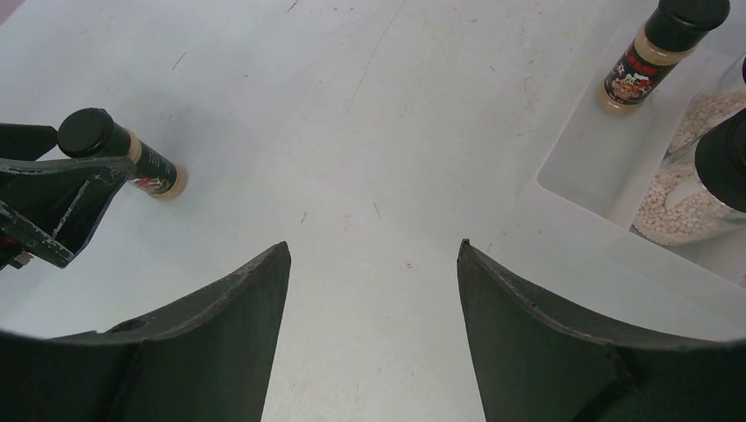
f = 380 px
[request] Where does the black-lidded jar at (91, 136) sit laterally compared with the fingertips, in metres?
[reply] Probably 0.20 metres left.
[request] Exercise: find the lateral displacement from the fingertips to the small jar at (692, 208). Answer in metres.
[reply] Approximately 0.22 metres right.
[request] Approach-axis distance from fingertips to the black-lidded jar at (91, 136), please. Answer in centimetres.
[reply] 13 centimetres.
